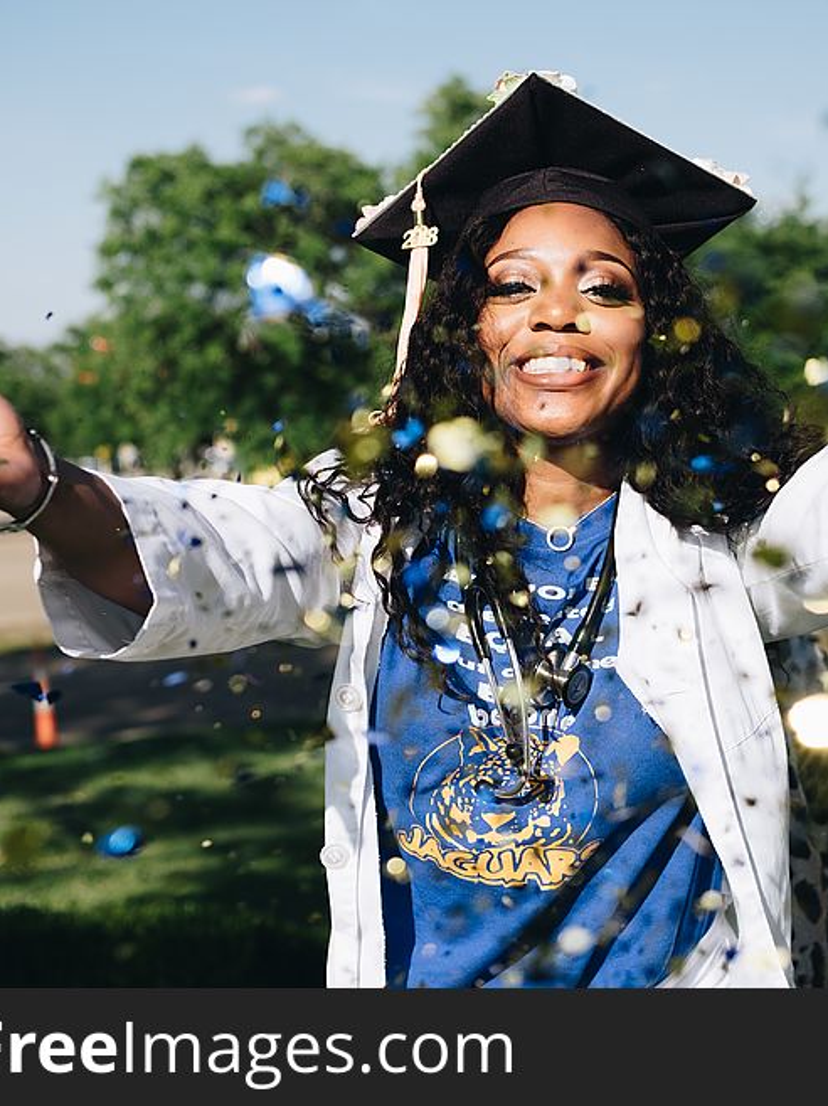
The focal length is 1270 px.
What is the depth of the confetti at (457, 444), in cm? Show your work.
Opposite edges: (426, 446), (499, 446)
Actual span ≈ 14.6 cm
Apparent span = 499 - 426 = 73 px
Depth = focal length · actual span / apparent span = 1270 · 14.6 / 73 = 254.0 cm
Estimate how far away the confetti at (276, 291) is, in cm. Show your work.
Opposite edges: (247, 286), (314, 286)
Actual span ≈ 14.6 cm
Apparent span = 314 - 247 = 67 px
Depth = focal length · actual span / apparent span = 1270 · 14.6 / 67 = 276.7 cm
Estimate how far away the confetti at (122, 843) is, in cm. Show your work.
Opposite edges: (97, 842), (142, 842)
Actual span ≈ 9.8 cm
Apparent span = 142 - 97 = 45 px
Depth = focal length · actual span / apparent span = 1270 · 9.8 / 45 = 276.6 cm
